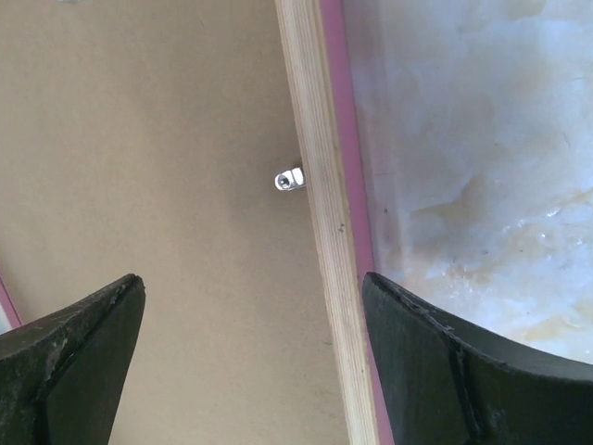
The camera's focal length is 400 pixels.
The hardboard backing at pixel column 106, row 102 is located 132 mm from the end effector's fingertips.
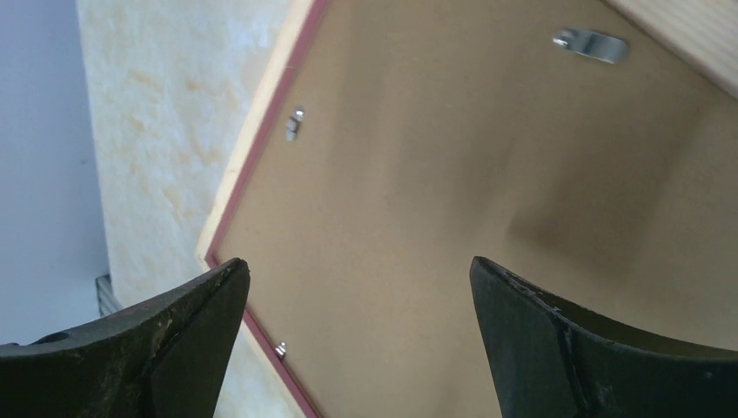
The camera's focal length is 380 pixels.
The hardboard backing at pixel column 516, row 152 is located 83 mm from the end effector's fingertips.
